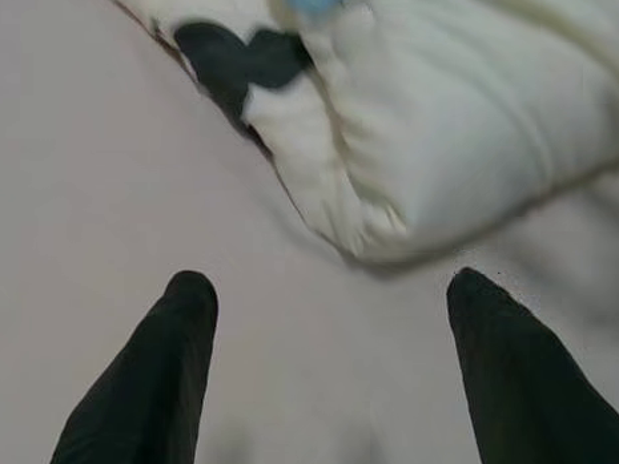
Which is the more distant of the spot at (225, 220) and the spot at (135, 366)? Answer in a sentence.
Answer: Comparing the spot at (225, 220) with the spot at (135, 366), the object at greater depth is the spot at (225, 220).
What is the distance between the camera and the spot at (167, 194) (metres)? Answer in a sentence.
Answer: The spot at (167, 194) sits 0.372 m from the camera.
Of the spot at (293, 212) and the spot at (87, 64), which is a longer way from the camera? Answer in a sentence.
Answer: Comparing how far the spot at (293, 212) and the spot at (87, 64) are from the camera, the farther is the spot at (87, 64).
